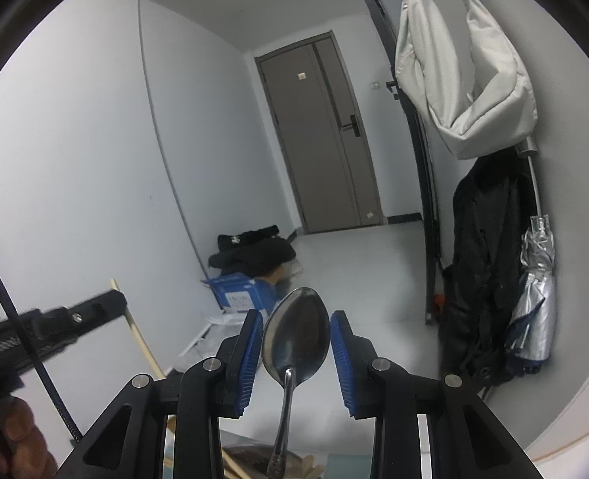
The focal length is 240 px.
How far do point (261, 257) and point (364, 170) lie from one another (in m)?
1.422

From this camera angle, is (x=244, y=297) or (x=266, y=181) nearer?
(x=244, y=297)

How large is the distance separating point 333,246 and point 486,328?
5.877ft

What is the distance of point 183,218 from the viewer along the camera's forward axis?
1.210 meters

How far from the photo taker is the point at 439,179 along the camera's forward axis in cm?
103.3

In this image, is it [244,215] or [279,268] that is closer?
[279,268]

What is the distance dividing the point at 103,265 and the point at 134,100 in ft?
2.738

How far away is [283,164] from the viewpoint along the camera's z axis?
2.367 meters

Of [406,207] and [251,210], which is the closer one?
[251,210]

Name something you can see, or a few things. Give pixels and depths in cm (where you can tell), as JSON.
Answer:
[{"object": "container", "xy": [251, 467]}, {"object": "metal spoon", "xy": [296, 332], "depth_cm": 10.7}, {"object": "white bag", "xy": [465, 70]}]

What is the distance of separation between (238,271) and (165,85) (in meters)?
1.195

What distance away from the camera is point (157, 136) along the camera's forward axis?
1.069 meters

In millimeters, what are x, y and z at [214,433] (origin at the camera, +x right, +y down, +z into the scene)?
(-23, 54, 50)

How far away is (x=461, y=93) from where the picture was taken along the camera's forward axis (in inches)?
8.73

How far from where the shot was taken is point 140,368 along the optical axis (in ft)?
2.600

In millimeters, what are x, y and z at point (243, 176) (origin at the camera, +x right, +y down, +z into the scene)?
(-390, -486, 1826)

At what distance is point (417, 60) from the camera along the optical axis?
0.793 feet

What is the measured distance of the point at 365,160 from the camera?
2104 millimetres
